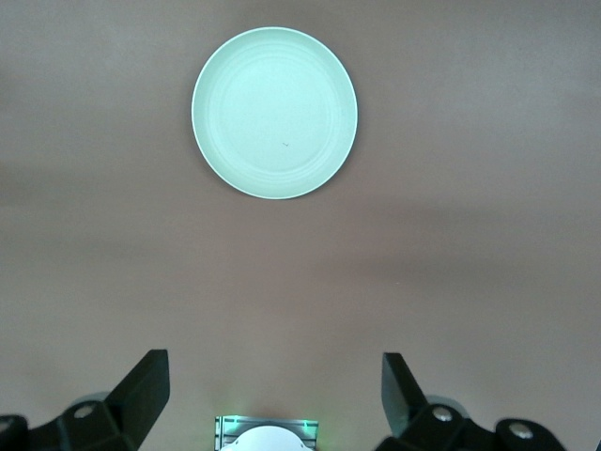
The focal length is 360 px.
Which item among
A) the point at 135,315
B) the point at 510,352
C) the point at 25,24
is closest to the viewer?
the point at 25,24

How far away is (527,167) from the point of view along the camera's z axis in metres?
0.55

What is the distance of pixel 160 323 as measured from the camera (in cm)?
61.2

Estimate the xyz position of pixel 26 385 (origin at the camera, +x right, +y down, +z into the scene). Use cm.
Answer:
(-49.1, 28.2, 64.1)

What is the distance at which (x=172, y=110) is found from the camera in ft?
1.68

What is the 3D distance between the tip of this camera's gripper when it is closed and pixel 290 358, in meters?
0.51

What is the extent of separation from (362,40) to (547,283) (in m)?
0.49

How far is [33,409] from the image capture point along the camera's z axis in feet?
2.15

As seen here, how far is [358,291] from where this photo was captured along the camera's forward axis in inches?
23.75

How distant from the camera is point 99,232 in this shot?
1.845 ft

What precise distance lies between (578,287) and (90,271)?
81.2 centimetres

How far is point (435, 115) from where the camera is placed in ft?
1.72

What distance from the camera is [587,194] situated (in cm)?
56.4

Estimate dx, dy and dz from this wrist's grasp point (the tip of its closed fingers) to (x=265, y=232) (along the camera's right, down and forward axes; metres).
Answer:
(-0.048, -0.051, 0.405)

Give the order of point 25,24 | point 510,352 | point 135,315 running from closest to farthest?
point 25,24 < point 135,315 < point 510,352

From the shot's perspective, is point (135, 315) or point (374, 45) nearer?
point (374, 45)

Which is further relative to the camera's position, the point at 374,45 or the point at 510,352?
the point at 510,352

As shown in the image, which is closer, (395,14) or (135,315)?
(395,14)

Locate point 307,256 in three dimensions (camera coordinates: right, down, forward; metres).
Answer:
(0.007, 0.046, 0.582)

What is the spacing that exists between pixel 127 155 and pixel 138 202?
0.233 feet

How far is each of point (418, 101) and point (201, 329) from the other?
500mm

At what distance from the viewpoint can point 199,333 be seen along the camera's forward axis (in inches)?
24.38

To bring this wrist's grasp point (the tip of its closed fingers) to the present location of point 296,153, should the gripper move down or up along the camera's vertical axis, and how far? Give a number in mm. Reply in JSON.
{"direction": "up", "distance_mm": 166}

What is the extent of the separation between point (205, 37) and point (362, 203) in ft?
1.05

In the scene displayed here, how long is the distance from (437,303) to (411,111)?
12.55 inches

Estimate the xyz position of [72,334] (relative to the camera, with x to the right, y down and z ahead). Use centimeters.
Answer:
(-39.2, 18.4, 61.4)

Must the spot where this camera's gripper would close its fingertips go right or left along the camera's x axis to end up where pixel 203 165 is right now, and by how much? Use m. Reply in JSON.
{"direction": "left", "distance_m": 0.136}
